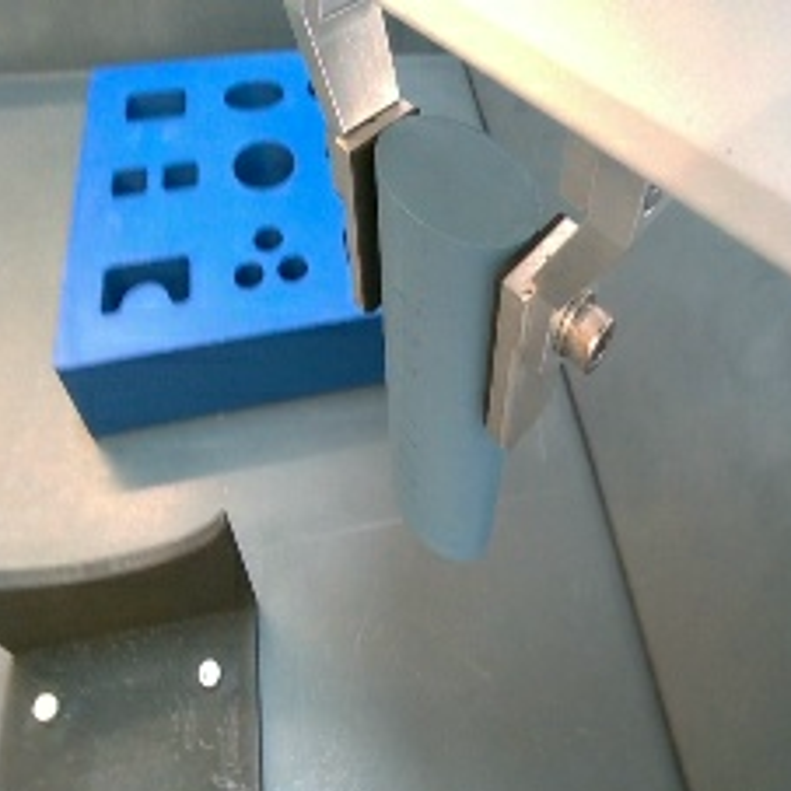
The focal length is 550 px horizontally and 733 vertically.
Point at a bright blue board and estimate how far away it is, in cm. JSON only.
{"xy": [208, 271], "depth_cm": 32.9}
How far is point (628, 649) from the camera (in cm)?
29.9
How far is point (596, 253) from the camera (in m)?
0.11
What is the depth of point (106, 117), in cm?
38.8
